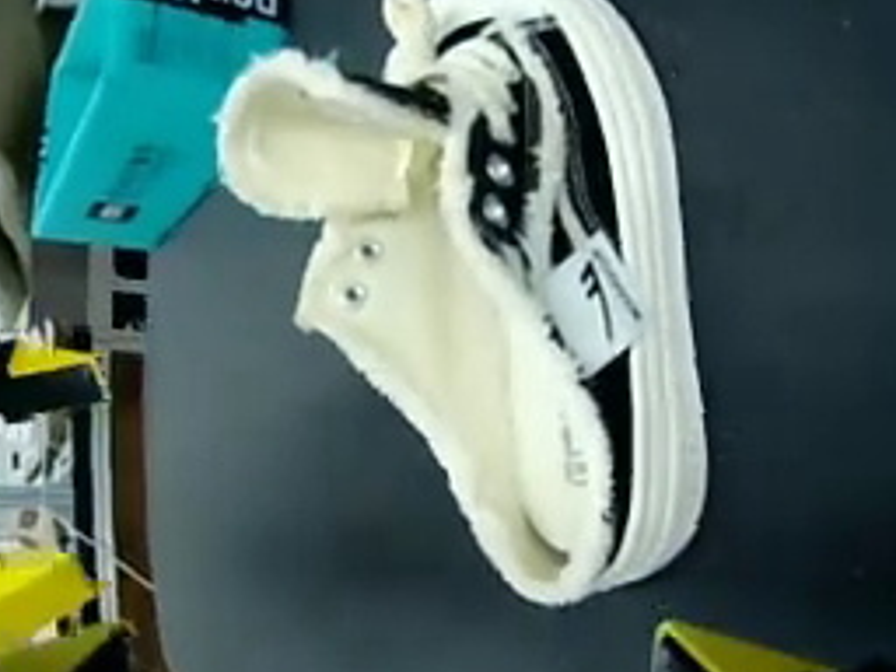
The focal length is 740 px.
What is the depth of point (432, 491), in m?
0.364
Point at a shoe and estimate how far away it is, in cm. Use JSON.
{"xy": [509, 285], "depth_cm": 20.3}
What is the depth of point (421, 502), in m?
0.370
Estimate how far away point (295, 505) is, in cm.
48.6
